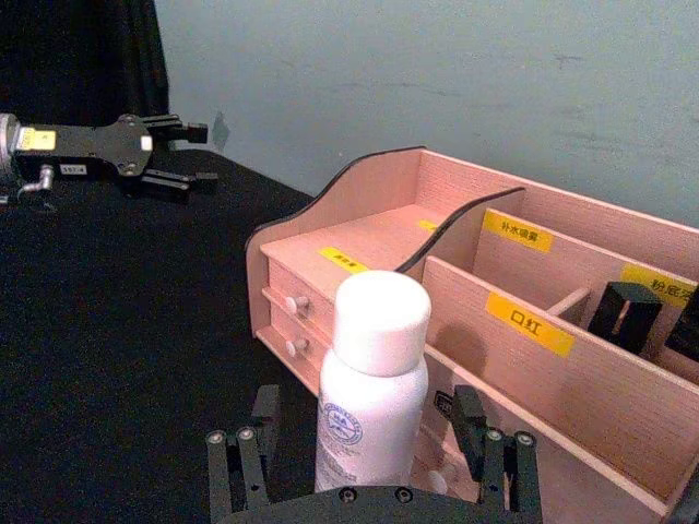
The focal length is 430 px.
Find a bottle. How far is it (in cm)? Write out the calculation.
Location: (371, 393)
Edge pixels: (319, 380), (427, 384)
Size in pixels = √((427 − 319)² + (384 − 380)²) = 108 px
Real size ≈ 4.2 cm
Distance from the camera = focal length × real size ÷ size in pixels = 430 × 4.2 ÷ 108 = 16.7 cm
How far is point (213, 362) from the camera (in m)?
0.330
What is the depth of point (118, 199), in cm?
61.4
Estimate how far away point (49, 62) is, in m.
0.802
